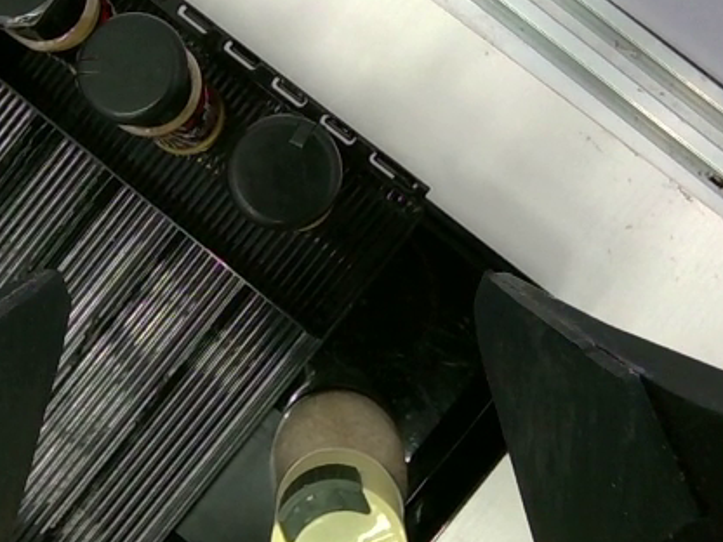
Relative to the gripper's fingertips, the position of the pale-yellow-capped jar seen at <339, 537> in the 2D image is lower.
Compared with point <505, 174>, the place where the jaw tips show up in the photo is lower.
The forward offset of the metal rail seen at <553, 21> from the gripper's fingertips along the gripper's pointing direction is 22.0 cm.
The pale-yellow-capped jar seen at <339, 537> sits 12.4 cm from the gripper's fingertips.
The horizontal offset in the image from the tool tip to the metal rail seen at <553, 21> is 14.9 cm right.
